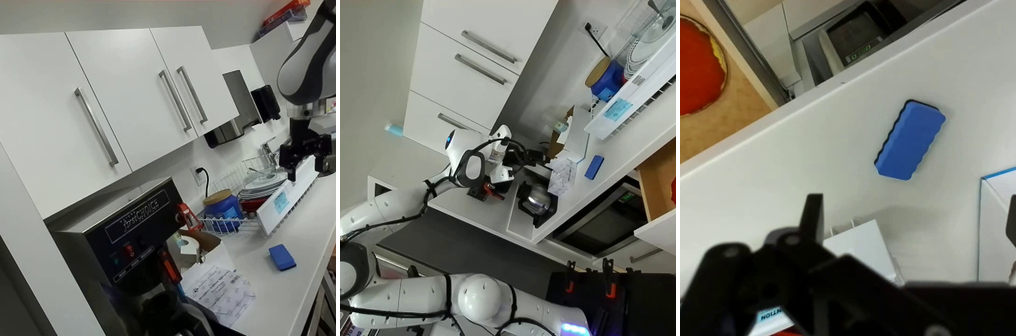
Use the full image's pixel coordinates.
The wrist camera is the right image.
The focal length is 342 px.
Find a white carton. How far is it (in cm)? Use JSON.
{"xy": [995, 233], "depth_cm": 54.6}
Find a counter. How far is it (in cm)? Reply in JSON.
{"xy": [773, 168], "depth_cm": 44.6}
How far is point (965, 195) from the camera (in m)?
0.547
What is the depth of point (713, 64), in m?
0.501
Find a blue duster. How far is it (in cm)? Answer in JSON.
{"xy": [910, 139], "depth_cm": 43.5}
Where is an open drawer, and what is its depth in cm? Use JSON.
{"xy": [699, 131], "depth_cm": 56.8}
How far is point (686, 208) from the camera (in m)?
0.454
